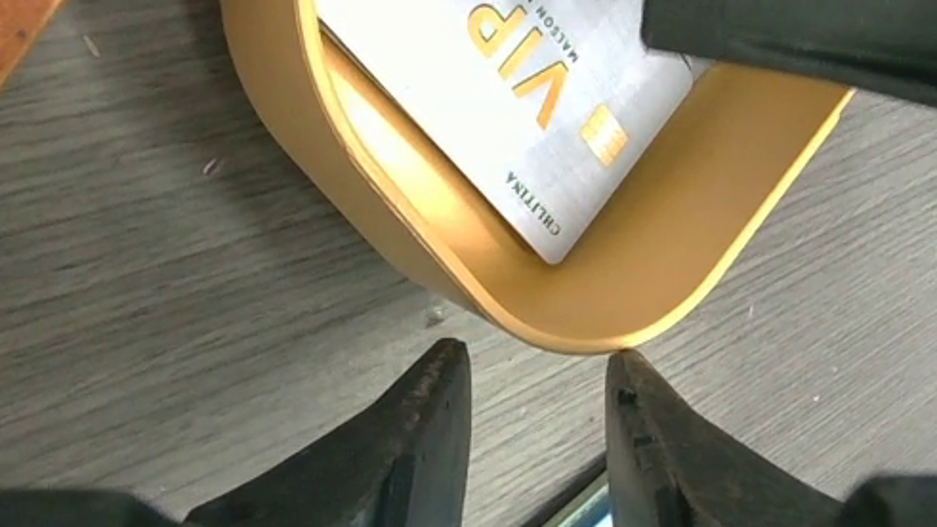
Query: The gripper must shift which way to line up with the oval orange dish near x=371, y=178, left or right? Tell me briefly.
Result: Should be left.
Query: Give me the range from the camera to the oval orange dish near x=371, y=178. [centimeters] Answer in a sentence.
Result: The depth is 11 centimetres.
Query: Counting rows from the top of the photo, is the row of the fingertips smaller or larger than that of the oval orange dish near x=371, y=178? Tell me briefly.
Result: The row number is larger for the fingertips.
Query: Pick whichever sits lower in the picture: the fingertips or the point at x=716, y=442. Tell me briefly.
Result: In the picture, the point at x=716, y=442 appears lower than the fingertips.
